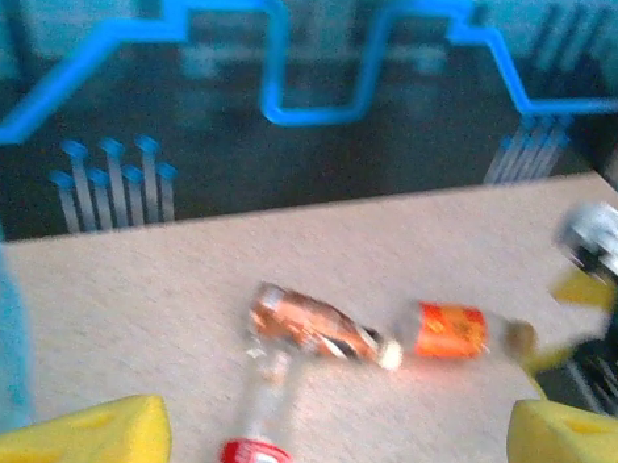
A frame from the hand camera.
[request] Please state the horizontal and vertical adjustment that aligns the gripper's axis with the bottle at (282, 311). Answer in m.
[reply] 0.06 m left / 0.23 m down.
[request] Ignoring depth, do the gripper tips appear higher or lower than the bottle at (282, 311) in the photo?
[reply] Lower.
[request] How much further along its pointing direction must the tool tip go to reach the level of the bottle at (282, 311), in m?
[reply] 0.36 m.
